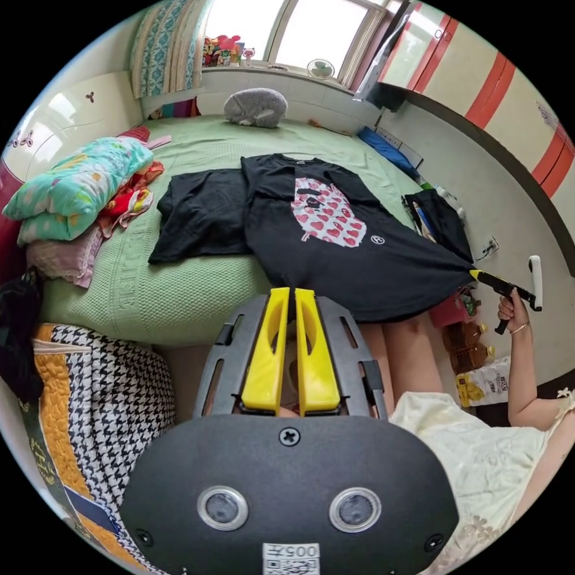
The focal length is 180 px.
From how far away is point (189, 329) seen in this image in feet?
1.255

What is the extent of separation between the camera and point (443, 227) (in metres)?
0.539

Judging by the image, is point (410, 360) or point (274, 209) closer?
point (410, 360)

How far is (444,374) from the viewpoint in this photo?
0.979 metres

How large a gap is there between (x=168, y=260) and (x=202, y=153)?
65.0 centimetres

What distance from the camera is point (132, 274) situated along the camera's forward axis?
13.74 inches

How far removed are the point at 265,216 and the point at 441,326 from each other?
1.497m

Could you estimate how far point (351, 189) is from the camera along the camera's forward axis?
2.276 feet

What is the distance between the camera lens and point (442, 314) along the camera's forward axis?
1.058 meters

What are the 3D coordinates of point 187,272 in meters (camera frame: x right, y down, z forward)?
(-0.242, -0.040, 0.400)

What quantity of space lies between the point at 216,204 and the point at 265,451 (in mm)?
561

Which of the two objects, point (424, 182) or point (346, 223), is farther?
point (424, 182)

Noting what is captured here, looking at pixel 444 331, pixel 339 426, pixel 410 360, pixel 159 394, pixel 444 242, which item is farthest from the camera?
pixel 444 331

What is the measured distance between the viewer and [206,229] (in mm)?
429

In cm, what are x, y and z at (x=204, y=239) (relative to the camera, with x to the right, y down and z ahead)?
(-21.2, -12.5, 42.9)

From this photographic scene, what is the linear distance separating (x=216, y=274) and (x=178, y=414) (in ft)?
2.302

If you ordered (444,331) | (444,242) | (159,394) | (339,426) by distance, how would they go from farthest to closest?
(444,331) > (444,242) > (159,394) > (339,426)

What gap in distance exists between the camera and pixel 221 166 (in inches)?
24.63

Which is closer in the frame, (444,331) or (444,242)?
(444,242)

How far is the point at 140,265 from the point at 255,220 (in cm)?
33.3

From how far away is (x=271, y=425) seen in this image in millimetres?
47

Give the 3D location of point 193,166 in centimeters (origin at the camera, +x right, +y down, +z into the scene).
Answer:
(-40.2, -52.0, 61.3)

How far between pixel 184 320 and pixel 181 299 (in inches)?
1.91
